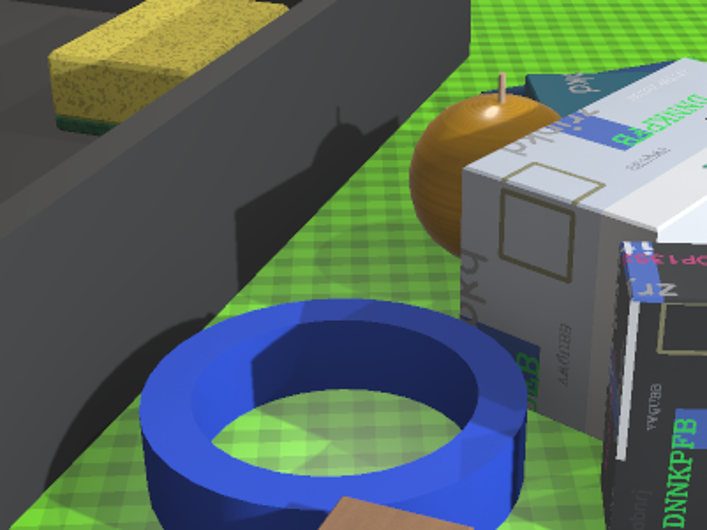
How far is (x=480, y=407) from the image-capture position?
352 millimetres

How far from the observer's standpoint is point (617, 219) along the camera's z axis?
34.5 cm

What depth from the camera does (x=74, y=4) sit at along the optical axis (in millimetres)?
737

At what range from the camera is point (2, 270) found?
0.333 meters

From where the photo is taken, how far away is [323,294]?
458 mm

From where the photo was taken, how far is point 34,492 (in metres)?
0.361

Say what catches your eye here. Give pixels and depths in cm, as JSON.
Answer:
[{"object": "box", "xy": [644, 187], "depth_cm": 36.1}]

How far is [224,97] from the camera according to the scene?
1.407 feet

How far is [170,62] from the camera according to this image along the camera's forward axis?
21.98 inches

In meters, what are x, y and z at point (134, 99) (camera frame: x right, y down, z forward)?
(-0.088, -0.067, 0.562)
